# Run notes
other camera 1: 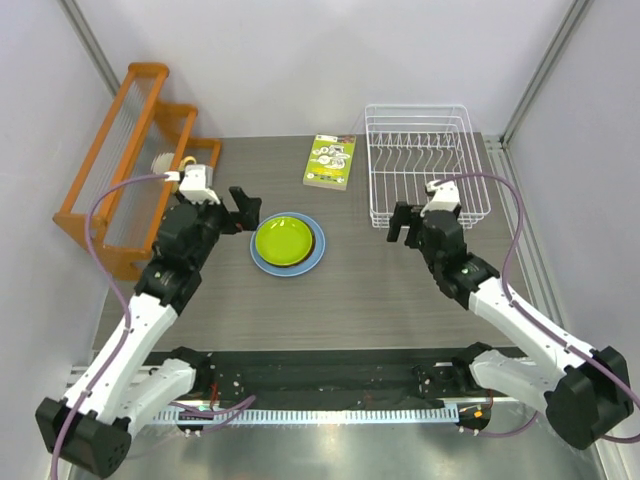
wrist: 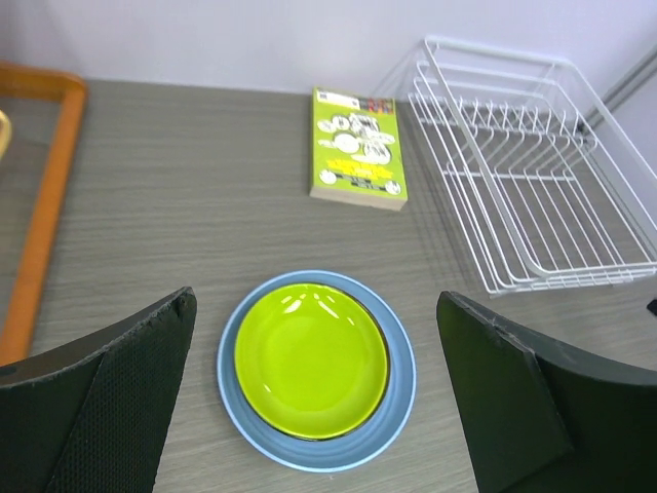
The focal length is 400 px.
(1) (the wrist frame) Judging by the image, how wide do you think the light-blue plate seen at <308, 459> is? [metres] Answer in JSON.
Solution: {"answer_m": 0.198}
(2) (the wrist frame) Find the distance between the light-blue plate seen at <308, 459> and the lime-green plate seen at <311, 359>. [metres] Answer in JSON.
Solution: {"answer_m": 0.089}
